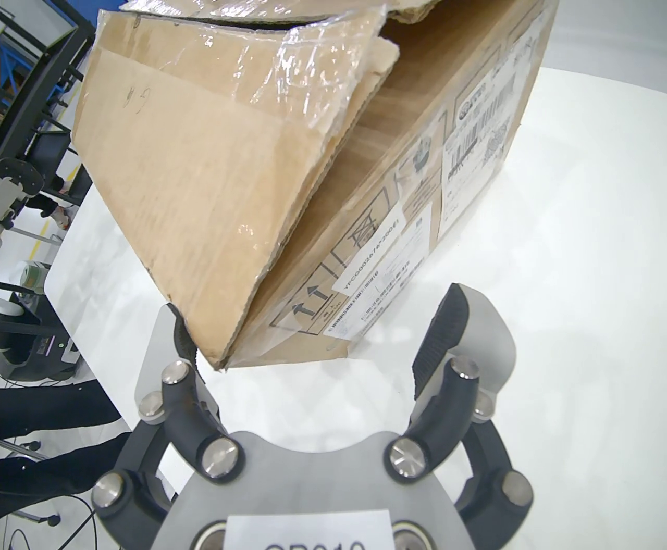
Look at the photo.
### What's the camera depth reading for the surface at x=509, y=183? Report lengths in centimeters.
Estimated at 22.2 cm.

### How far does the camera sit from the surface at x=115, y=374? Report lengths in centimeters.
Around 34.8 cm.

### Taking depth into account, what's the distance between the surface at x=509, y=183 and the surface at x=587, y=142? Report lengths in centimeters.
7.8 cm or so.

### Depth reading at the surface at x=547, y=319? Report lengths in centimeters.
18.9 cm or so.

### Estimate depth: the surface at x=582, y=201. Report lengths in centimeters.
19.7 cm from the camera.

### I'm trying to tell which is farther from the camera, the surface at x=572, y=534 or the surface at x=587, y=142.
The surface at x=587, y=142 lies farther out.

